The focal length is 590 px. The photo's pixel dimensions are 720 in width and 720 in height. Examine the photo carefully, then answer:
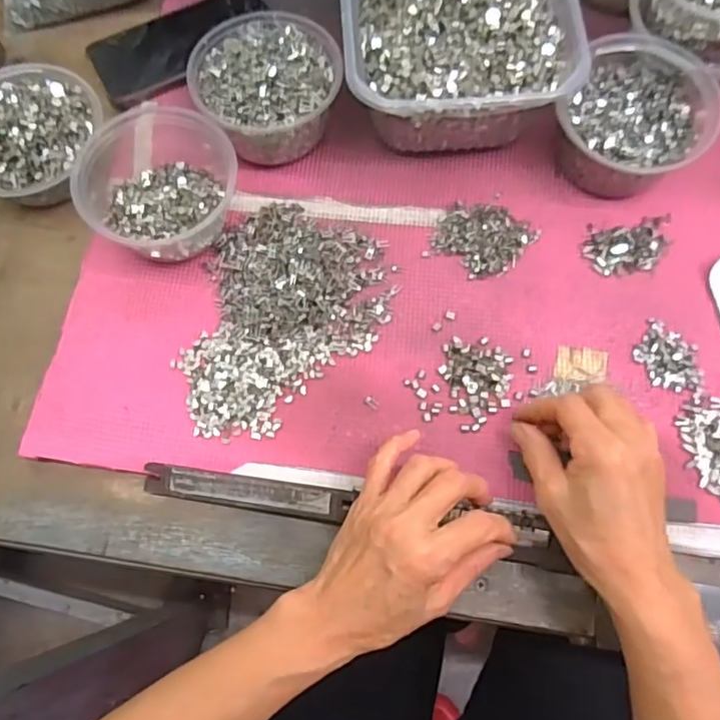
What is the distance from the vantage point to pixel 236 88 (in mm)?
456

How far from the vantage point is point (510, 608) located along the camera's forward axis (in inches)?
14.83

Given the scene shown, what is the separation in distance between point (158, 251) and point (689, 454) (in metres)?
0.400

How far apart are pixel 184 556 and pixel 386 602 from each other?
14.8cm

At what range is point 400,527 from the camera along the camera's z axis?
32.8cm

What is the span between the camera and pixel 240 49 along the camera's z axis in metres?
0.472

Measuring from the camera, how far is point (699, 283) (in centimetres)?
46.1

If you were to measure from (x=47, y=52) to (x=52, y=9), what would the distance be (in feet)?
0.118

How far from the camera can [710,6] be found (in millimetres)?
465

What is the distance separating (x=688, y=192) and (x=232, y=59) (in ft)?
1.213

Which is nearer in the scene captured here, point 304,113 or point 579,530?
point 579,530

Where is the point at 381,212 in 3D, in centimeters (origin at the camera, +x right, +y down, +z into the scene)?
(1.5, -11.4, 48.5)

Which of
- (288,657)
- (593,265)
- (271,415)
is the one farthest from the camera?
(593,265)

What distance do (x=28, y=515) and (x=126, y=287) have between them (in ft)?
0.590

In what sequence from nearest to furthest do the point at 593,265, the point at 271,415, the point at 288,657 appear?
the point at 288,657, the point at 271,415, the point at 593,265

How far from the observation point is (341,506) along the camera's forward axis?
1.232 ft

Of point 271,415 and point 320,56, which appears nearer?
point 271,415

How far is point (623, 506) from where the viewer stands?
1.059 ft

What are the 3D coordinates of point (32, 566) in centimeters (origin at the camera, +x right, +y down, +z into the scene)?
(-55.9, 35.4, 95.2)

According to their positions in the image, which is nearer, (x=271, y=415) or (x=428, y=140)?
(x=271, y=415)

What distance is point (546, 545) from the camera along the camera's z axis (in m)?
0.376

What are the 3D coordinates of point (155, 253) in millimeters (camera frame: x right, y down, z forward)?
(-152, -75, 439)

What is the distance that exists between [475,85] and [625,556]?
0.332m
